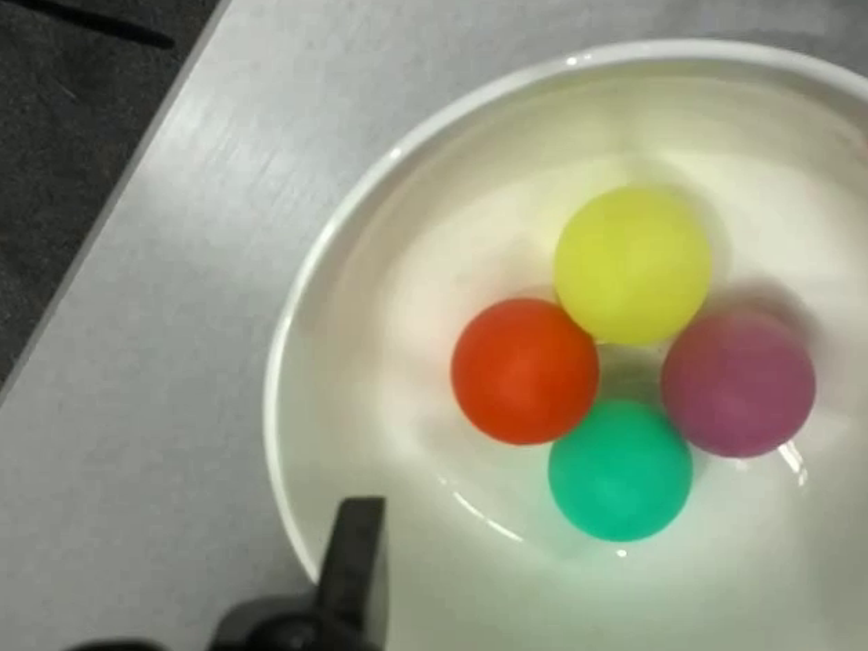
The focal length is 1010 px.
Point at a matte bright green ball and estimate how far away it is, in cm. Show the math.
Location: (623, 471)
Opposite edges: (571, 524), (669, 425)
Apparent span = sqrt((669 - 571)^2 + (524 - 425)^2) = 139 px
Actual span: about 3.8 cm
Depth = focal length * actual span / apparent span = 1010 * 3.8 / 139 = 27.6 cm
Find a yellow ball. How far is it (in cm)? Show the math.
Location: (634, 268)
Opposite edges: (633, 185), (633, 346)
Apparent span = 346 - 185 = 161 px
Actual span: about 4.0 cm
Depth = focal length * actual span / apparent span = 1010 * 4.0 / 161 = 25.1 cm
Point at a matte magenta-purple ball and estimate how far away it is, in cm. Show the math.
Location: (740, 385)
Opposite edges: (665, 357), (810, 410)
Apparent span = sqrt((810 - 665)^2 + (410 - 357)^2) = 154 px
Actual span: about 3.9 cm
Depth = focal length * actual span / apparent span = 1010 * 3.9 / 154 = 25.6 cm
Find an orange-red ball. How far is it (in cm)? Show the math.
Location: (525, 373)
Opposite edges: (471, 320), (576, 426)
Apparent span = sqrt((576 - 471)^2 + (426 - 320)^2) = 149 px
Actual span: about 3.9 cm
Depth = focal length * actual span / apparent span = 1010 * 3.9 / 149 = 26.4 cm
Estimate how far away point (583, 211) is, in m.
0.253
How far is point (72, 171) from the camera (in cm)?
106.8
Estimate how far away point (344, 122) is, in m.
0.275
